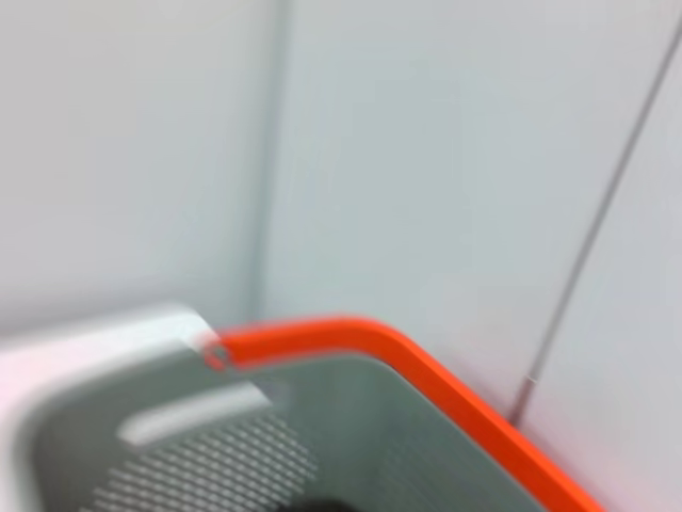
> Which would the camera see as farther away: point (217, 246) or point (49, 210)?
Given point (217, 246) and point (49, 210), the farther one from the lens is point (217, 246).
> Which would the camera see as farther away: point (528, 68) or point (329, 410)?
Given point (528, 68) and point (329, 410), the farther one from the lens is point (329, 410).
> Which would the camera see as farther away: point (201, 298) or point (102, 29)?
Given point (201, 298) and point (102, 29), the farther one from the lens is point (201, 298).
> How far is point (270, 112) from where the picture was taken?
The camera depth at point (270, 112) is 70.4 centimetres.
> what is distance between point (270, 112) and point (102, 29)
Straight-line distance, point (270, 112) to point (102, 29): 19.1 centimetres.
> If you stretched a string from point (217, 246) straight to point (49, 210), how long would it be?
In the real scene, point (217, 246) and point (49, 210) are separated by 19.1 centimetres, point to point.
